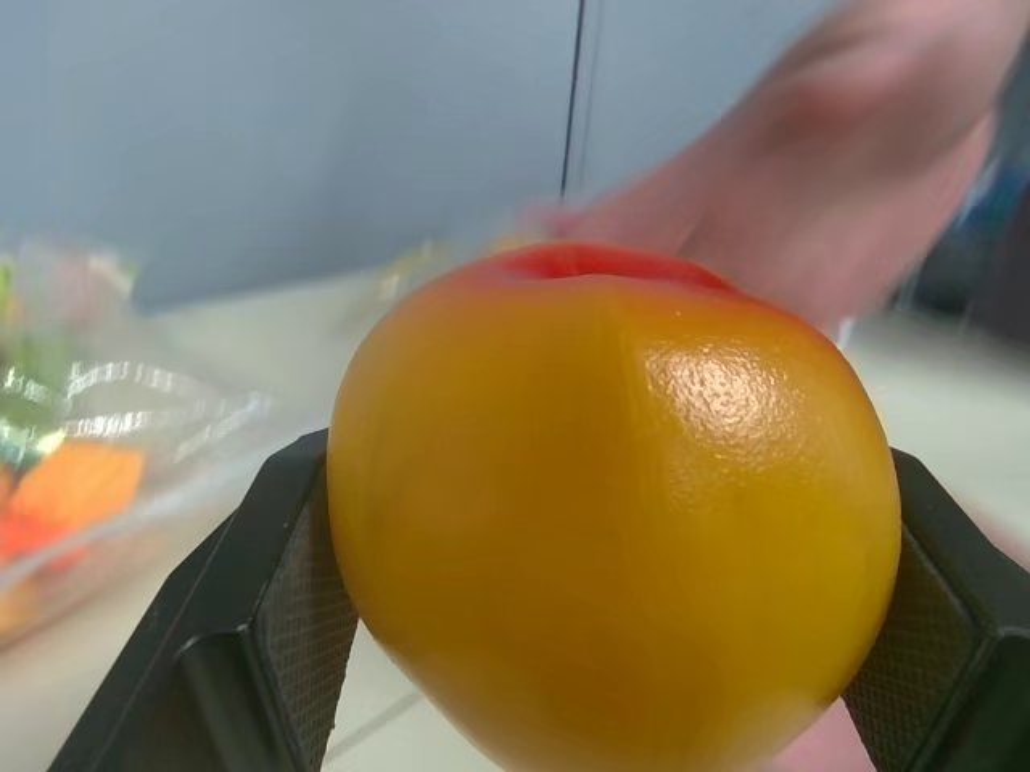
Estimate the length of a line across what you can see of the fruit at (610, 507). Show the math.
Physical span ≈ 6.2 cm
Opposite edges: (329, 507), (900, 507)
Span in pixels = 900 - 329 = 571 px
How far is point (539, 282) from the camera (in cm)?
7.0
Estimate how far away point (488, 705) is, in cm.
6.5
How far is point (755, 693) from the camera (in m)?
0.060
